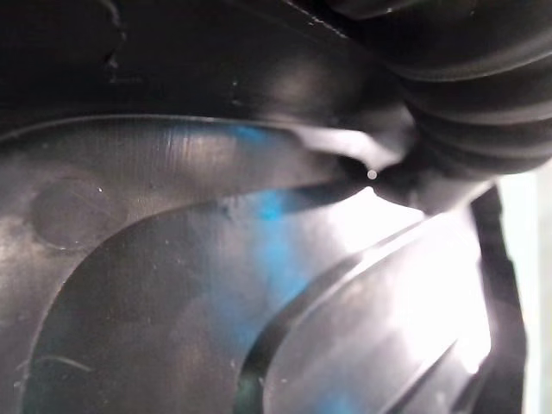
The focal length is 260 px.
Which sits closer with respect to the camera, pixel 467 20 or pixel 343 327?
pixel 467 20

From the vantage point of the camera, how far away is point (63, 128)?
0.080 m

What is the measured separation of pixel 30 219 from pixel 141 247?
0.127ft

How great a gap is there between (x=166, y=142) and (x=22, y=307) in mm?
86

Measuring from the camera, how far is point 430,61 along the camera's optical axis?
2.94 inches

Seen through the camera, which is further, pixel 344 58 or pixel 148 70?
pixel 344 58

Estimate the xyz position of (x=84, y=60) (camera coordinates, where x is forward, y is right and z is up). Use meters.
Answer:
(0.075, -0.057, 0.044)

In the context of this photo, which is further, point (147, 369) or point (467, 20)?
point (147, 369)

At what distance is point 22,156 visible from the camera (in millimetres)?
96

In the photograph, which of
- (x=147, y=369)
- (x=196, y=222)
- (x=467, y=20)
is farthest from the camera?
(x=196, y=222)

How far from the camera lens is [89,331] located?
0.370ft

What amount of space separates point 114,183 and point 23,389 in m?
0.088

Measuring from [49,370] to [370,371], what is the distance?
0.162m

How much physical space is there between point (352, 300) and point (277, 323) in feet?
0.160

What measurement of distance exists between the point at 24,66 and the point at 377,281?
7.07 inches

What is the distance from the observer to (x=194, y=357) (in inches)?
4.26

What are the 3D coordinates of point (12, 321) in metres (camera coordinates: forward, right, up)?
(0.098, -0.103, -0.040)

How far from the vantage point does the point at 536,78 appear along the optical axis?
0.066 m

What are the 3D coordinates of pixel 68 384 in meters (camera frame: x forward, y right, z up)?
(0.106, -0.088, -0.069)

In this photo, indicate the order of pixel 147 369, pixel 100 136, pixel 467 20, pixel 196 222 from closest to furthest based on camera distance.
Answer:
1. pixel 467 20
2. pixel 100 136
3. pixel 147 369
4. pixel 196 222

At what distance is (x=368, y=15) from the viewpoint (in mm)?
68

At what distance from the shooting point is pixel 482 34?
61mm

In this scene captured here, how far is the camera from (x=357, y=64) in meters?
0.100
